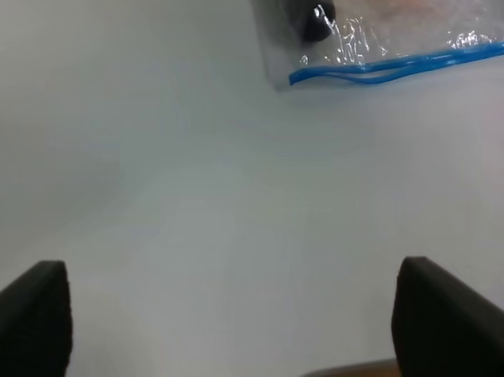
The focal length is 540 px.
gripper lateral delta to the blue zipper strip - 153 mm right.
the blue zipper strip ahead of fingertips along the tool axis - 348 mm.
